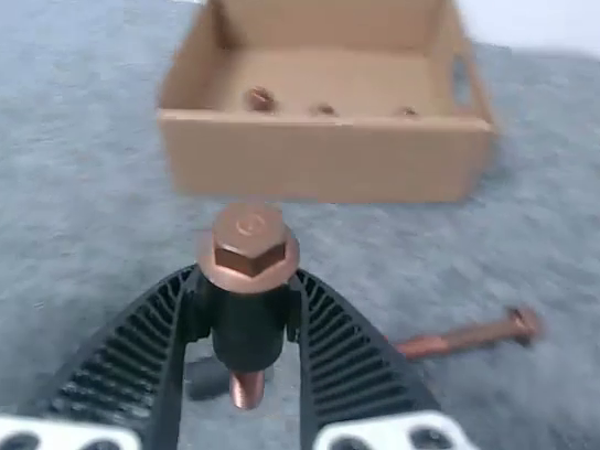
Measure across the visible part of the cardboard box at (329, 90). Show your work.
Real size ≈ 19.9 cm
Endpoints: (162, 90), (484, 90)
Size in the image = 484 − 162 = 322 px
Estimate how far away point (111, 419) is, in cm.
7.8
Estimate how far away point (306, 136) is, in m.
0.282
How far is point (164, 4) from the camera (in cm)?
51.3
